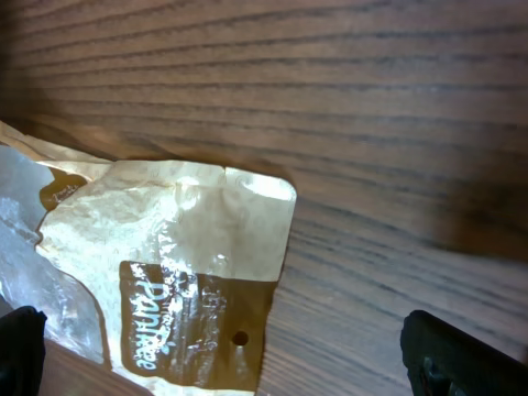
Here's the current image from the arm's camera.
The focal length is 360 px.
### how far left-right is the packet near <136, 245> relative to the hand
In mm, please. Return JSON. Positive means left.
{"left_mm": 38}

### how far ahead along the gripper direction is the packet near <136, 245>
In mm, please. Return JSON.
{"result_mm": 50}

